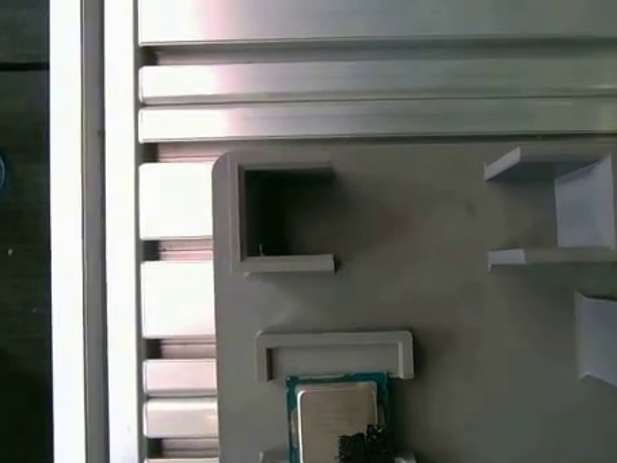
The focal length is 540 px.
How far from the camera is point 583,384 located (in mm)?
203

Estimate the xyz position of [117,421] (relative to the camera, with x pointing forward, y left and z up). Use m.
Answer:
(0.218, 0.078, -0.077)

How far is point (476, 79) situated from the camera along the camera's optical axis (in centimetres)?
21.8

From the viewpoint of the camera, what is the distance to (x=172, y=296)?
220mm

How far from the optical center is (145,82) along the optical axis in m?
0.225

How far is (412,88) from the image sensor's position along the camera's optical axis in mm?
219

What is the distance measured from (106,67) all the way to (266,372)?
141 millimetres

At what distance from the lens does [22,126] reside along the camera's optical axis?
1.122 metres

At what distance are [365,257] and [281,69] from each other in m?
0.084

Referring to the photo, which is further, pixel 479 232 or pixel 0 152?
pixel 0 152

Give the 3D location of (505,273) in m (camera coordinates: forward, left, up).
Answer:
(0.207, -0.077, -0.016)

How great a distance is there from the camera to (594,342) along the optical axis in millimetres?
194

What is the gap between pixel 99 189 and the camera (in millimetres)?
226

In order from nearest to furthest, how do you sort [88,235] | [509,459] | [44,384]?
[509,459] < [88,235] < [44,384]

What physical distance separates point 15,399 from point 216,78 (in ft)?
3.572

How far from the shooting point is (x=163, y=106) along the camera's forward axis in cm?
22.4

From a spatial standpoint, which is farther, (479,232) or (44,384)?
(44,384)

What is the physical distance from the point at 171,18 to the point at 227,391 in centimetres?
15.3

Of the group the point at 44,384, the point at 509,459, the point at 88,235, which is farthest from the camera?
the point at 44,384

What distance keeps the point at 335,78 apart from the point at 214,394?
138 millimetres

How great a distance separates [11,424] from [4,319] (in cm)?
20.8

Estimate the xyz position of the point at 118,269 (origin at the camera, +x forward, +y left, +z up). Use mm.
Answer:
(222, 77, -16)
